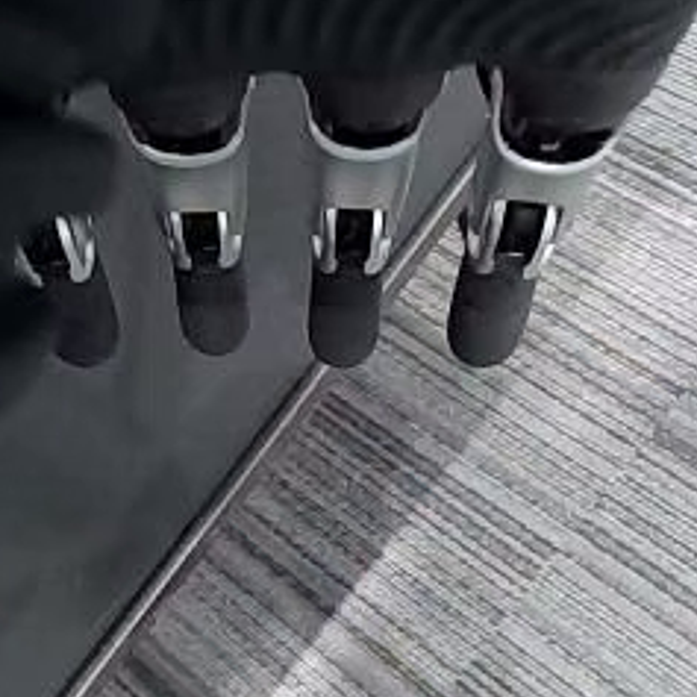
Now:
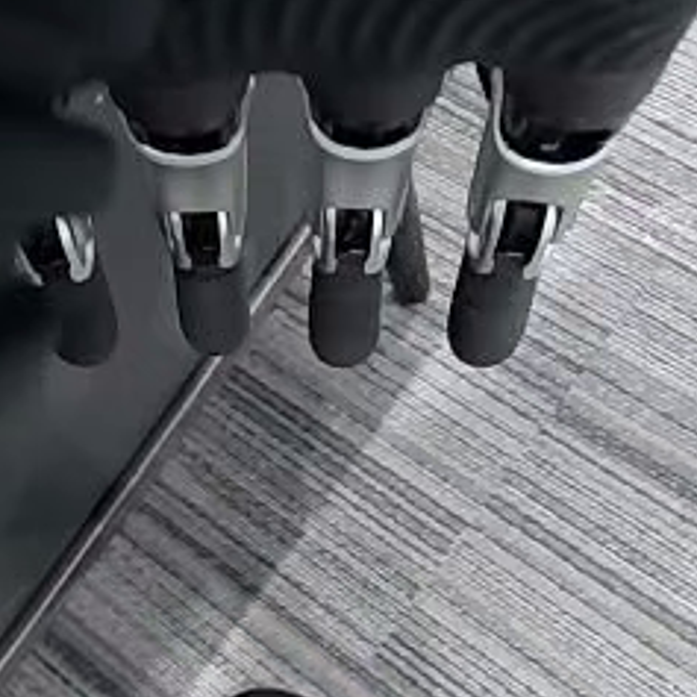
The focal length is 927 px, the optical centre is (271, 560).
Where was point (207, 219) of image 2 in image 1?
on the gripper
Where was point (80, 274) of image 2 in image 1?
on the gripper
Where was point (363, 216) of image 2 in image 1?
on the gripper
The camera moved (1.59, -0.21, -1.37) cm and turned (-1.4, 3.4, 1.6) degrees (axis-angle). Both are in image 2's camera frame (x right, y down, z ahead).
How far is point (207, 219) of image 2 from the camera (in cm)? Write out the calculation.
Match in image 1: it moves with the camera, so can't triangulate
Estimated depth: about 15.2 cm
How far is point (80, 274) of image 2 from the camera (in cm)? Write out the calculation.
Match in image 1: it moves with the camera, so can't triangulate
Estimated depth: about 15.7 cm
